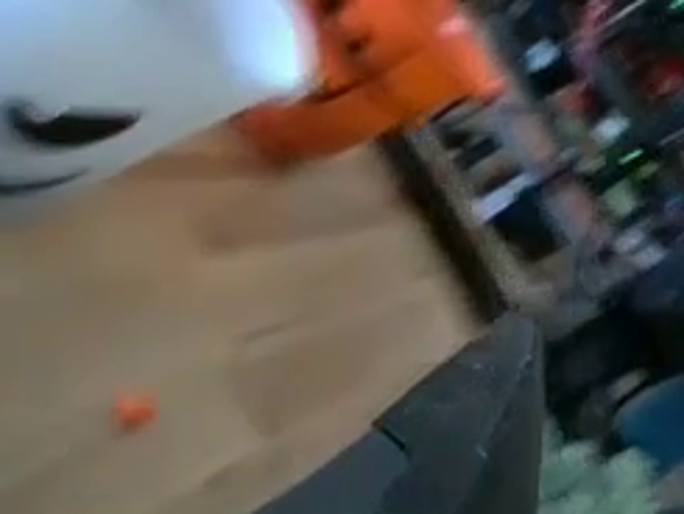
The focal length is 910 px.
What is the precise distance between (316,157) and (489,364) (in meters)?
0.544

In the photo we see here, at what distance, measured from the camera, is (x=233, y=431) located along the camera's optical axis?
1.340 feet

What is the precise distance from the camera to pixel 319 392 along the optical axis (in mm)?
484

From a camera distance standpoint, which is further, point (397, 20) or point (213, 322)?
point (397, 20)

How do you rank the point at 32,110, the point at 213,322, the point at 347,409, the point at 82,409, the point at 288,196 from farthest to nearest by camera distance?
the point at 288,196 → the point at 347,409 → the point at 213,322 → the point at 82,409 → the point at 32,110

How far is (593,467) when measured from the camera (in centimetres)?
34.4

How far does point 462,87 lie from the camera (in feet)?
1.733

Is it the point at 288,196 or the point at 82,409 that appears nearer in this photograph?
the point at 82,409

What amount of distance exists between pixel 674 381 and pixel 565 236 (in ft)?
3.475

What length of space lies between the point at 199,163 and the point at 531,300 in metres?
0.443

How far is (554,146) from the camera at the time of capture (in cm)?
186.6

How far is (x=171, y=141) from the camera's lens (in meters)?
0.337

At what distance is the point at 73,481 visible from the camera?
32.8 centimetres

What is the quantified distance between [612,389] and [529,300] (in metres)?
0.138

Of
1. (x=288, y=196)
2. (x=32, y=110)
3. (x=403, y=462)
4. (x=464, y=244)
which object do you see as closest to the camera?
(x=403, y=462)

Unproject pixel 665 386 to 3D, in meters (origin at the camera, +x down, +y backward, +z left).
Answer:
(0.115, -0.756, -0.280)

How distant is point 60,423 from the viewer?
1.103ft

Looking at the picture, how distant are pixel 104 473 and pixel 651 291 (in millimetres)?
490

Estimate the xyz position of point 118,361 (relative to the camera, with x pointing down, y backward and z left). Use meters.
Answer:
(0.039, -0.377, 0.081)

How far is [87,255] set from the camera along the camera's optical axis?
0.398 m

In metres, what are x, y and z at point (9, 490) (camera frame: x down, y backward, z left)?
(0.069, -0.306, 0.095)

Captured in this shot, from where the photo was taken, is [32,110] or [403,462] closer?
[403,462]

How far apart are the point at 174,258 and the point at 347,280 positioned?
166 mm
